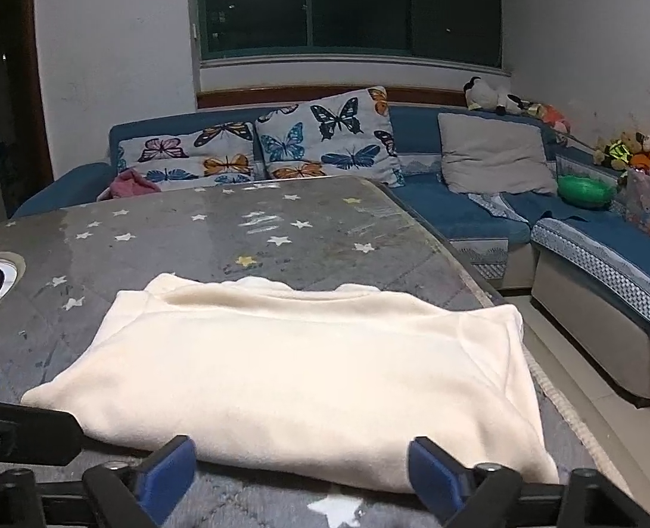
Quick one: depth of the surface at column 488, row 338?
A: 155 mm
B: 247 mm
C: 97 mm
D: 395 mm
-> B
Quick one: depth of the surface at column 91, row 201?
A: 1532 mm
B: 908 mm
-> A
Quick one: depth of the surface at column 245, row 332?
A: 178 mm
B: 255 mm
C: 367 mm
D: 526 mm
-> B
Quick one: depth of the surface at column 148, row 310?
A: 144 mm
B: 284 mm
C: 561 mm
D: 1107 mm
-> B
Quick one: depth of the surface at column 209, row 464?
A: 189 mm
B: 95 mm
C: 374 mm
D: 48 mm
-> A
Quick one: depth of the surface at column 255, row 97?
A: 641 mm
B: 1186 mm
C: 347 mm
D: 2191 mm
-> D
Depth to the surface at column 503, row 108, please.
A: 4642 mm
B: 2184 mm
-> B
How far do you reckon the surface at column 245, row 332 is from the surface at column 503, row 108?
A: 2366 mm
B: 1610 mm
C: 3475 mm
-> A
